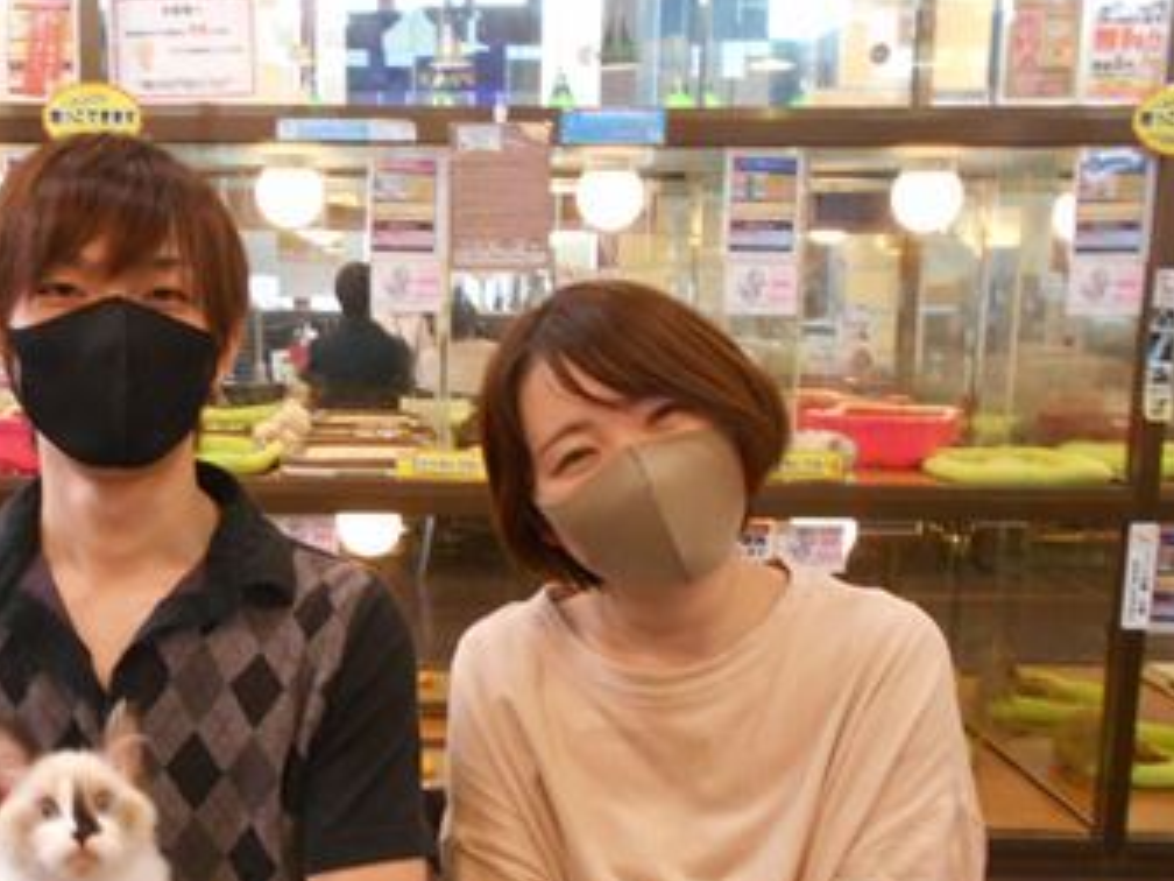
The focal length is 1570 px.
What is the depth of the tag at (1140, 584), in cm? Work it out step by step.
Edge pixels: (1145, 522), (1133, 631)
Real size ≈ 21.2 cm
Size in the image = √((1145 - 1133)² + (631 - 522)²) = 110 px
Distance from the camera = focal length × real size / size in the image = 1570 × 21.2 / 110 = 302.6 cm
